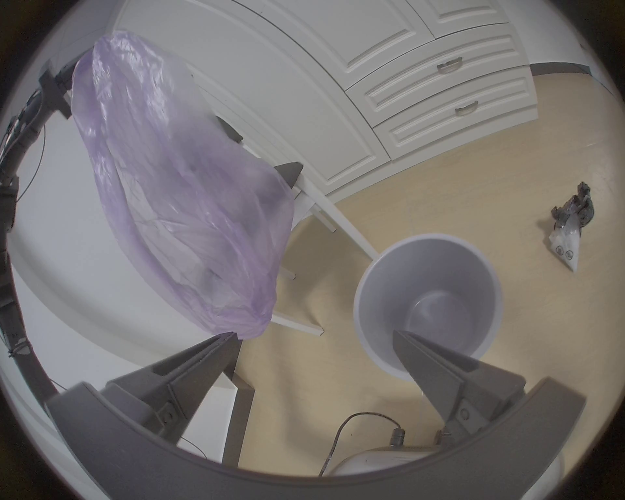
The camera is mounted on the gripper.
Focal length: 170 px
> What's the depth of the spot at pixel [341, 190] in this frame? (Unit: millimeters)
903 millimeters.
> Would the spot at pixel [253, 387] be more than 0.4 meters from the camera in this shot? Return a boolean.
True
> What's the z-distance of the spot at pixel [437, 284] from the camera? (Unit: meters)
0.344 meters.
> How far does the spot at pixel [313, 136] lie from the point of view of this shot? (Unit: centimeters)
66.2 centimeters.
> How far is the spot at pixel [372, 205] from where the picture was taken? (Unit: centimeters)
75.6 centimeters.
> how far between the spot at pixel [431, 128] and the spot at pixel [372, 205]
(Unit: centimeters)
43.1 centimeters.
